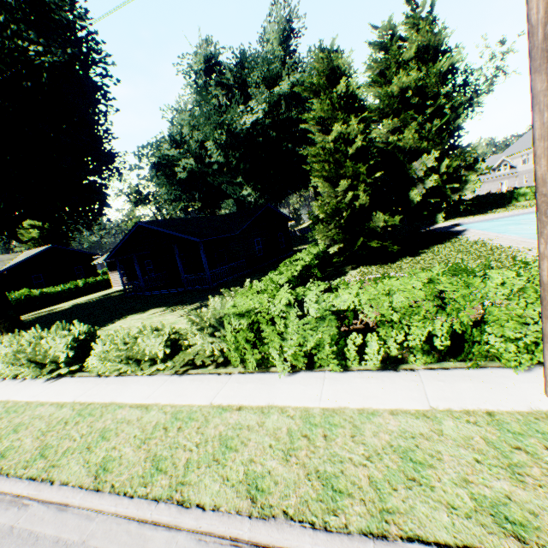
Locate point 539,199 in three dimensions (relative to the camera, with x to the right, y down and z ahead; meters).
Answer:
(3.43, -0.96, 3.54)

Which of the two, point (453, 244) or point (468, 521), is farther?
point (453, 244)

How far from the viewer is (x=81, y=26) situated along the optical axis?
12.9 m

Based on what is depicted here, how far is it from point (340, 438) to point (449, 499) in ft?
4.63

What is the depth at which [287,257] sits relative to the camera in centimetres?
2961

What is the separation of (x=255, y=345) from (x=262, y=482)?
185 inches

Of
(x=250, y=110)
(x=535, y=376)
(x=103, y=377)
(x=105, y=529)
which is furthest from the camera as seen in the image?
(x=250, y=110)

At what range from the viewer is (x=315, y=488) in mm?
3355

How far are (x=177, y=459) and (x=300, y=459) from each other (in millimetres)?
1944

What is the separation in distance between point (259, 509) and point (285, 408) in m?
1.77

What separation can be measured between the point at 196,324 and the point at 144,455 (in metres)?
3.51

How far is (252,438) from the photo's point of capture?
4379 millimetres

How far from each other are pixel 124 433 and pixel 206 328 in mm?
3010

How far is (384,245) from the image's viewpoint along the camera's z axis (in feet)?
51.4

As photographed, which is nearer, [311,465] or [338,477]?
[338,477]

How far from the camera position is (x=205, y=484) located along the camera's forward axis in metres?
3.73

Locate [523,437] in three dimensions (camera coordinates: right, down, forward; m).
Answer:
(3.15, 2.07, 3.45)

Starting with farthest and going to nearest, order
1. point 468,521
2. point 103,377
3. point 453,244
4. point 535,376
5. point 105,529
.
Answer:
point 453,244
point 103,377
point 535,376
point 105,529
point 468,521

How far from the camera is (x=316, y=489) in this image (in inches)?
132

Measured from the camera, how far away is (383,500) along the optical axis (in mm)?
3059

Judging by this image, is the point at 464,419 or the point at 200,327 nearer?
the point at 464,419

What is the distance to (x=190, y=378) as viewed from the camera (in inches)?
267

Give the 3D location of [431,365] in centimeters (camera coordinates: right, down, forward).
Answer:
(307, 177, 532)
